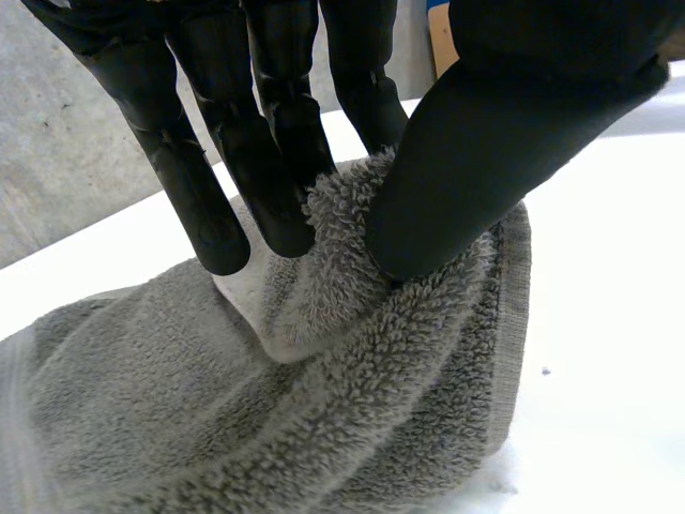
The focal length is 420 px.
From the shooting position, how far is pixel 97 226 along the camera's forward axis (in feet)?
2.112

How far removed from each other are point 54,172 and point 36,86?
11.8 centimetres

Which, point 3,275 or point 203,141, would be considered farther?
point 203,141

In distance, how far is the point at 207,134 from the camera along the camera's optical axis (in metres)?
0.780

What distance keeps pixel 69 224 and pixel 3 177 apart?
0.326ft

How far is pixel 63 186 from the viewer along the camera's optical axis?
619 millimetres

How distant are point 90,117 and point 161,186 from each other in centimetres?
14.7

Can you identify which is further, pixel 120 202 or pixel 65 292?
pixel 120 202

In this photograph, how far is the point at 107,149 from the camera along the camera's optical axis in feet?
2.160

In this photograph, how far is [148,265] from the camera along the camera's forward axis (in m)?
0.539

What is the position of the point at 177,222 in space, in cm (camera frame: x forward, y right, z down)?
(63.7, -25.3, -5.8)

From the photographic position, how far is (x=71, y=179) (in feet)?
2.051

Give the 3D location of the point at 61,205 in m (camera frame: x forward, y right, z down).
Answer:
(0.620, -0.420, -0.083)

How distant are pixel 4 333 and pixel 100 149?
1.070ft

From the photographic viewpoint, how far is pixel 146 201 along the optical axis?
2.300ft

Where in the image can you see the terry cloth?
(320, 429)

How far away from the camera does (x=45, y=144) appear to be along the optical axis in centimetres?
59.5
